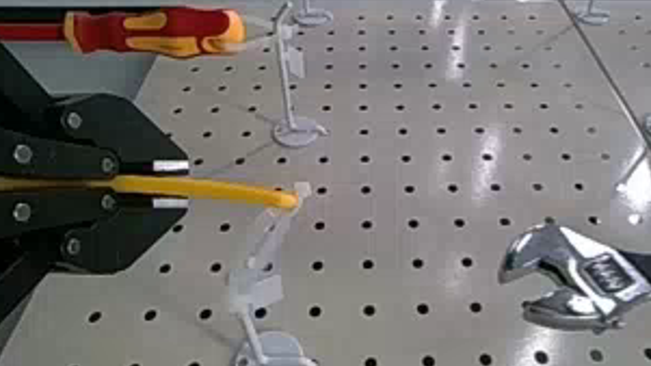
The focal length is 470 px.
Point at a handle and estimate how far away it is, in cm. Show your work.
Pixel: (180, 33)
Opposite edges: (65, 32), (245, 32)
Span in pixels = 245 - 65 = 180 px
Real span ~ 10.1 cm
Distance from the camera = focal length * real span / span in pixels = 470 * 10.1 / 180 = 26.4 cm
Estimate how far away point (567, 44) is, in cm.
43.9
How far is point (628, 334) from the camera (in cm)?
24.4
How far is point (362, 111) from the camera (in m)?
0.364
